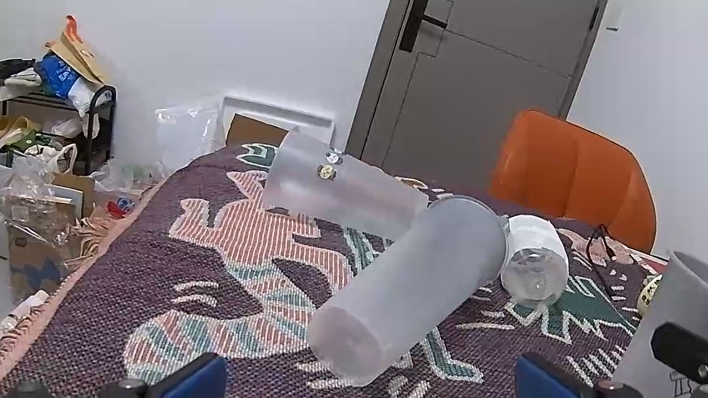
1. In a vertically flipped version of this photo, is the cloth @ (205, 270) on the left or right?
left
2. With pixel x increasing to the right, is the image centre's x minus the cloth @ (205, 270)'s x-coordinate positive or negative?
positive
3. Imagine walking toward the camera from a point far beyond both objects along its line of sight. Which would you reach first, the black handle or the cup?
the black handle
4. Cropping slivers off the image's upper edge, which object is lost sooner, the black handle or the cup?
the black handle
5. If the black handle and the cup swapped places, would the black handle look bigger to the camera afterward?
yes
